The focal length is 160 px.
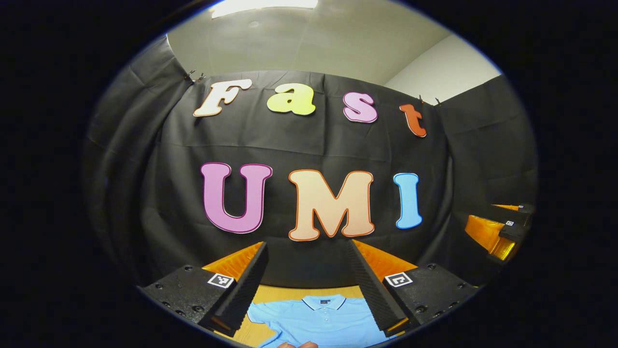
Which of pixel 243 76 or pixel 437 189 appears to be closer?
pixel 437 189

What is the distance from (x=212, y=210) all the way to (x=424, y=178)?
922 mm

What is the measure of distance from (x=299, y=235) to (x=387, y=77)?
2.694m

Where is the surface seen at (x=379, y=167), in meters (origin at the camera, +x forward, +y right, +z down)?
(0.591, 0.297, -0.032)

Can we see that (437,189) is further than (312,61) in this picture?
No

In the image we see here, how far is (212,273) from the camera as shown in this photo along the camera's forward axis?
0.216 ft

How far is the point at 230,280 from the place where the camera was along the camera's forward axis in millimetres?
64

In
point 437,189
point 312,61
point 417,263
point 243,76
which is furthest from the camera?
point 312,61

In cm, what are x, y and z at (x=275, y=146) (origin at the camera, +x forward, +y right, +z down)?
(59.2, -13.0, -12.8)

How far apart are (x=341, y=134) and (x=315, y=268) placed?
0.642 meters

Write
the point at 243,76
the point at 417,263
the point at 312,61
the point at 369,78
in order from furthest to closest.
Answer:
1. the point at 369,78
2. the point at 312,61
3. the point at 243,76
4. the point at 417,263

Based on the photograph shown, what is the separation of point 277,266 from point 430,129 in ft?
3.712

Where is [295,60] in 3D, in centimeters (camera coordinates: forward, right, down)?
(140.6, -15.9, -160.2)

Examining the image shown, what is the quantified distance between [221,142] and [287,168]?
32.4cm

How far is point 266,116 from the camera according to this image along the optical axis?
63.9 centimetres

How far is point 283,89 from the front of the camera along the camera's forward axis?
714 millimetres

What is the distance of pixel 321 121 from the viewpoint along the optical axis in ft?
2.150

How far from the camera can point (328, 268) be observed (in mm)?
494

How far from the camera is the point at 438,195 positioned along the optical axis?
1.794 feet

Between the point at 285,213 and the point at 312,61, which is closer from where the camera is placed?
the point at 285,213

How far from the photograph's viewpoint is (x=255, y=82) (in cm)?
72.1

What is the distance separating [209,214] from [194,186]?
0.490 feet

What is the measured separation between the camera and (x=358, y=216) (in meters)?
0.520
